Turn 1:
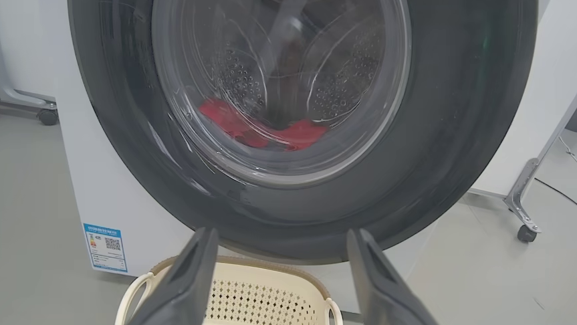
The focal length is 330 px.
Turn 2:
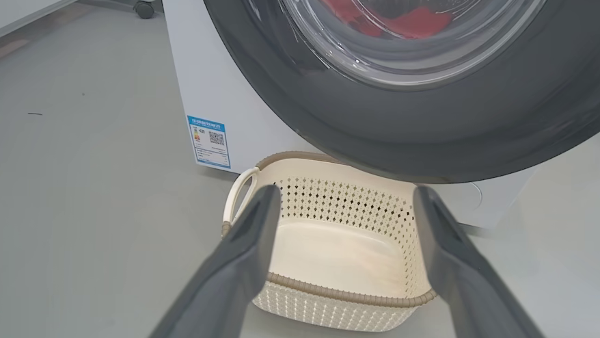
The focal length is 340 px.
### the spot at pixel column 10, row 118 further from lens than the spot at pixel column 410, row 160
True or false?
true

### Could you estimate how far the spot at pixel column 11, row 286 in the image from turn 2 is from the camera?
420 millimetres

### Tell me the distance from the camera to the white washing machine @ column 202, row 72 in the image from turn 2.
438 millimetres

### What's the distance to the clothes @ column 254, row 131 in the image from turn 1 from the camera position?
422 millimetres

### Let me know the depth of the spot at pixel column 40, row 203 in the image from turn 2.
496 millimetres

